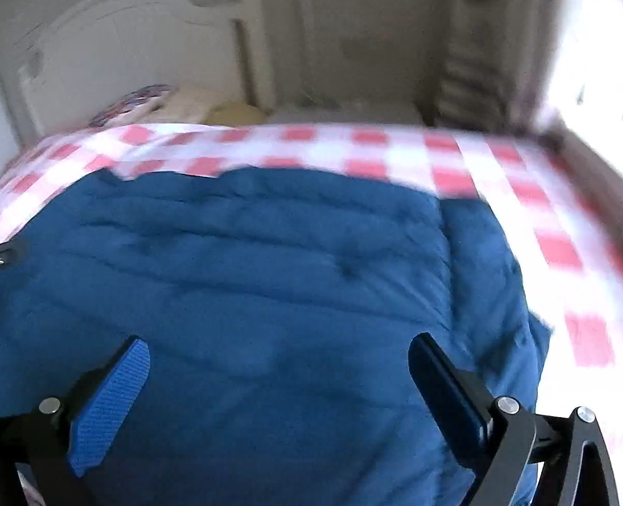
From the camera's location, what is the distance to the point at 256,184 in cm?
25.5

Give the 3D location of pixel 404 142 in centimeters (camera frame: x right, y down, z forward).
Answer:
(14.6, -16.9, 45.6)

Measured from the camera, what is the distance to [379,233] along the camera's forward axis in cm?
21.3

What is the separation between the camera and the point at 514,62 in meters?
0.504

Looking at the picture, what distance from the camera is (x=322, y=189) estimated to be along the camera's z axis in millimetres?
245

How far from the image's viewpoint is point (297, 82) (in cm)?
110.4

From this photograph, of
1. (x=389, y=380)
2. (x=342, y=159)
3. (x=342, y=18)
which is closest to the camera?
(x=389, y=380)

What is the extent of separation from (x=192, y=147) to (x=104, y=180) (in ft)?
0.636

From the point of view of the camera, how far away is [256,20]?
0.929m

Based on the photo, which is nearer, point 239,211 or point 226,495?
point 226,495

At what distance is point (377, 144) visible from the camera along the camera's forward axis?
45.3 cm

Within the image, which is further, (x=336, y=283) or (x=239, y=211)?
(x=239, y=211)

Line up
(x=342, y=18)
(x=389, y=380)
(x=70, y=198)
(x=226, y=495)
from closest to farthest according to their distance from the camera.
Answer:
(x=226, y=495) < (x=389, y=380) < (x=70, y=198) < (x=342, y=18)

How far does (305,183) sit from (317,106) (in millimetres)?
953

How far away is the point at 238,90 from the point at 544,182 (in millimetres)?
1140

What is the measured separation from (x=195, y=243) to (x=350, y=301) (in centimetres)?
11.4

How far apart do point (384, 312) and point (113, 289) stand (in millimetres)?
176

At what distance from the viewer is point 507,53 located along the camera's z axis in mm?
525

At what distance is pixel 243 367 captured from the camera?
0.484 feet

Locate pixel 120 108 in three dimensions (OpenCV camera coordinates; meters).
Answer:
(-0.678, -0.527, 0.911)

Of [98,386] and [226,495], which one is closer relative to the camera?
[98,386]

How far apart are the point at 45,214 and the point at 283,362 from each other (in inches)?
13.18

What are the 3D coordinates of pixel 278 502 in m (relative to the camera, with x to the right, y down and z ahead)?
(-0.010, 0.104, 0.101)
